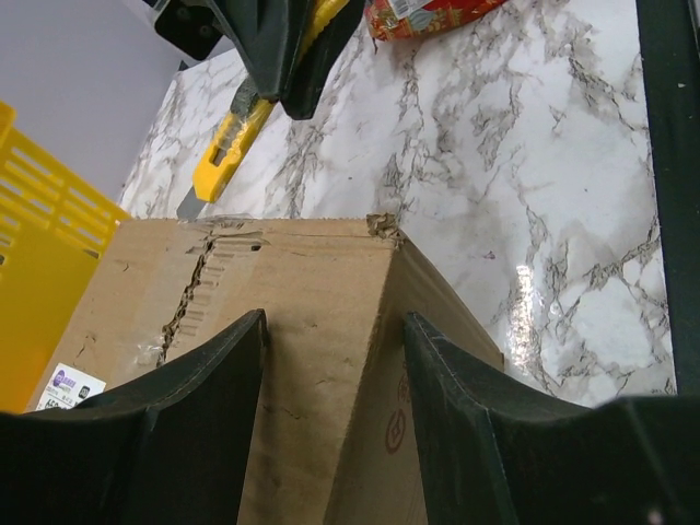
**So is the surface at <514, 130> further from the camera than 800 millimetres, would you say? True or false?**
False.

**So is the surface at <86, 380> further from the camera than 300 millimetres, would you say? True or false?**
False.

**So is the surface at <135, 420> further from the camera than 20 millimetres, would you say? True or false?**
True.

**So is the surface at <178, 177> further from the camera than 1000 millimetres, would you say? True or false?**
False.

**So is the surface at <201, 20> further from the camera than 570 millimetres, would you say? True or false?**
False.

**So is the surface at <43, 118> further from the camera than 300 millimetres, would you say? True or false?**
True.

